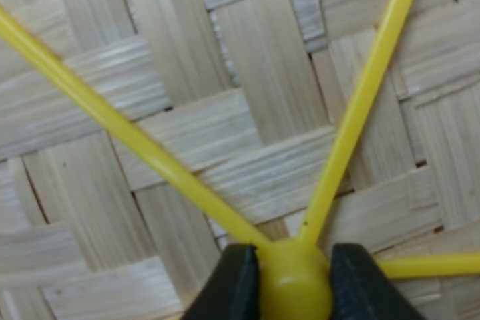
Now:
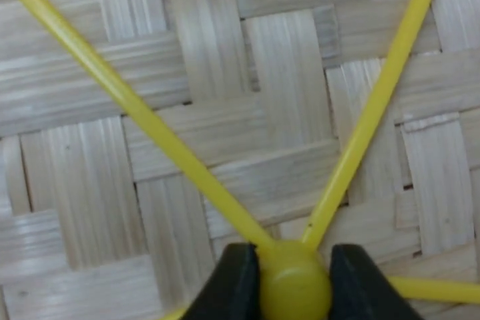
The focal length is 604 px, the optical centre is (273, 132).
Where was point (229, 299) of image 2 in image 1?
on the gripper
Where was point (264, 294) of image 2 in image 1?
on the gripper
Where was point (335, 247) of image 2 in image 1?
on the gripper
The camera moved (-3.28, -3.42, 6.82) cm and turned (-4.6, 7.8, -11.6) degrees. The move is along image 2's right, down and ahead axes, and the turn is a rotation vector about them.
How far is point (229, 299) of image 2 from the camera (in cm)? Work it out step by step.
In image 1: it moves with the camera, so can't triangulate
Depth by eye ≈ 9.2 cm
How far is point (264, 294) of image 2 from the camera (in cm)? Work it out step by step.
In image 1: it moves with the camera, so can't triangulate
Depth by eye ≈ 10.3 cm
